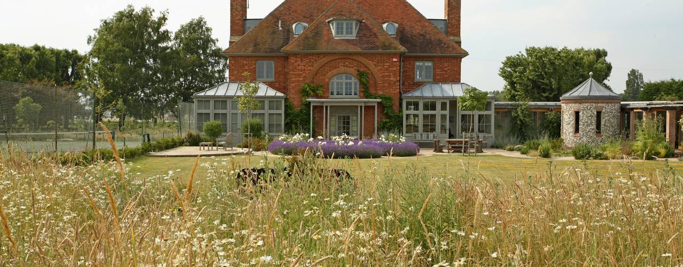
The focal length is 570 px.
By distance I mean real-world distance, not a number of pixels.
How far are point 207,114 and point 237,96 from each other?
270cm

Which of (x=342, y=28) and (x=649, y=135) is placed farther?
(x=342, y=28)

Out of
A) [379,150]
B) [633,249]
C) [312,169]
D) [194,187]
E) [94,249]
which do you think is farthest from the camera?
[379,150]

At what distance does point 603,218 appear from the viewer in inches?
159

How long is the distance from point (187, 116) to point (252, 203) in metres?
23.8

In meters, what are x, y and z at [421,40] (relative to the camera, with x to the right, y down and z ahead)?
(3.97, -4.58, 28.25)

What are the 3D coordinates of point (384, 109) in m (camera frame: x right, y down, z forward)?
(2.00, -1.12, 26.31)

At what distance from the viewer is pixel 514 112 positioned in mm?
27312

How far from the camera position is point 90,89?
38250mm

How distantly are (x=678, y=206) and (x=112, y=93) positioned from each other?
39892 mm

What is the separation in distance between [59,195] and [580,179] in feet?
14.7

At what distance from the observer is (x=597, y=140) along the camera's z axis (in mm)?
23375

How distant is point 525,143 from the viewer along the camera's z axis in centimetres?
2184

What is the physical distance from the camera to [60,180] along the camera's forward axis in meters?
5.85

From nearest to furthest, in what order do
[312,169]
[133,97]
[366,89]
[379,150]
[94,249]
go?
[94,249], [312,169], [379,150], [366,89], [133,97]

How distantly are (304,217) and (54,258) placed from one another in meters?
1.73

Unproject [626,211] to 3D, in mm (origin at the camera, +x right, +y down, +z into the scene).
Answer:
(2054, 560, 4125)

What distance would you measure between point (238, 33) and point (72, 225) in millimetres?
27449

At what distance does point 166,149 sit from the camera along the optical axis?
20.4m

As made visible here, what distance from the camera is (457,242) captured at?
3.64m

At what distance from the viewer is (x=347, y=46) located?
25.9 m

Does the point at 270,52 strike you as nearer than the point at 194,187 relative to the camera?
No

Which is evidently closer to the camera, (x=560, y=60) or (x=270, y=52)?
(x=270, y=52)
